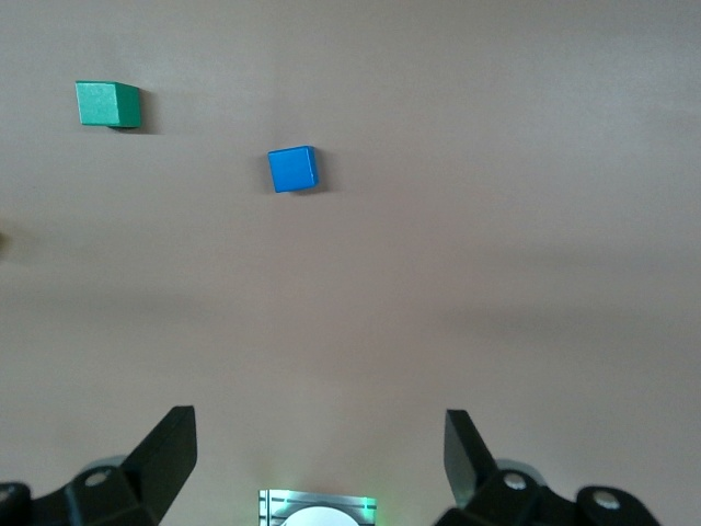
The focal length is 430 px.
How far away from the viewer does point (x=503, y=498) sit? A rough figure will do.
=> 0.10 m
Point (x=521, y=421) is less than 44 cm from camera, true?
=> no
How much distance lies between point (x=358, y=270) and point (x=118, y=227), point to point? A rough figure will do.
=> 0.34 m
